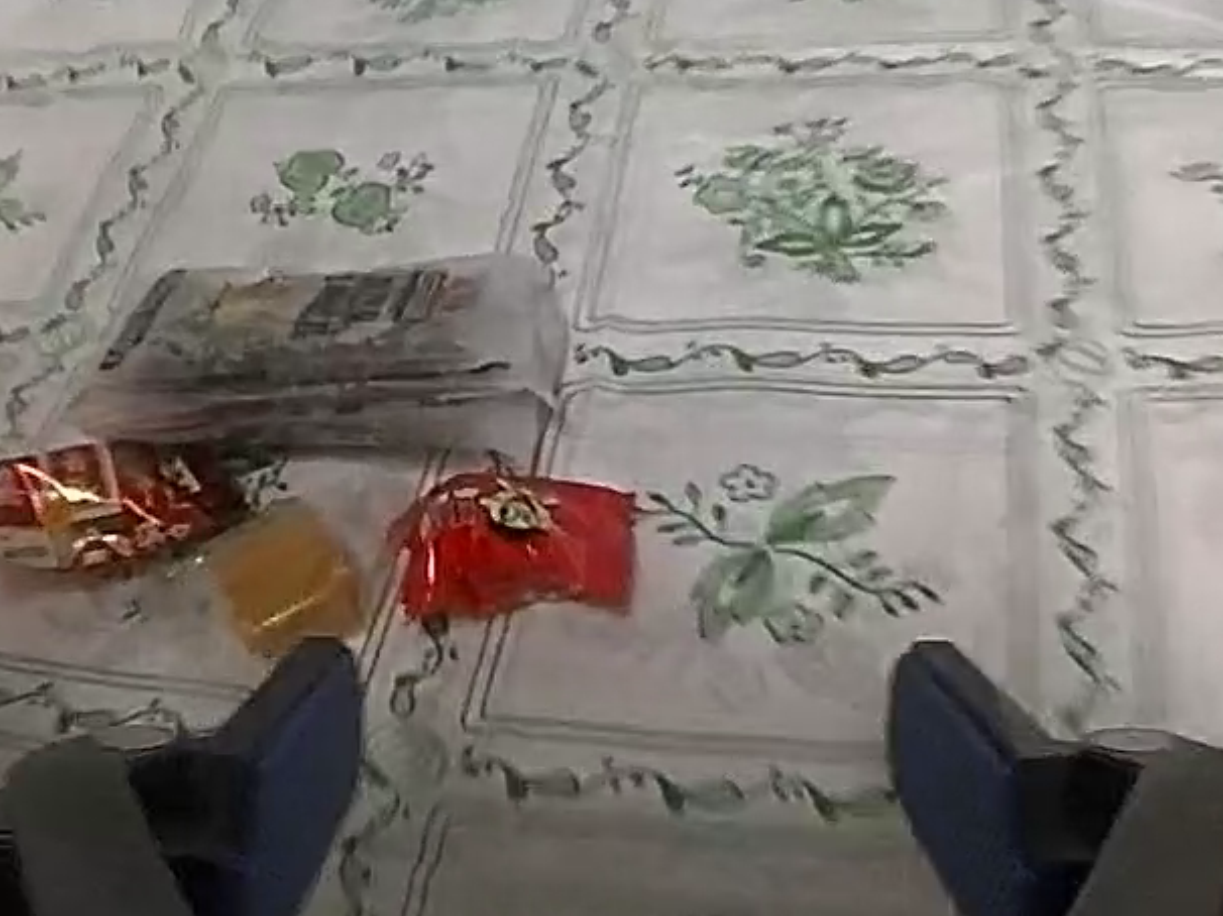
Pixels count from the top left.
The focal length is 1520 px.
Q: Suppose the small amber candy located at (283,590) stays put and the long red wrapped candy located at (81,509) is blown away from it. Would the long red wrapped candy located at (81,509) drift to the right in the photo?
A: yes
B: no
A: B
Q: Which way should the small amber candy located at (283,590) slide to reach the nearer side edge of the photo, right or left?
A: right
B: left
A: B
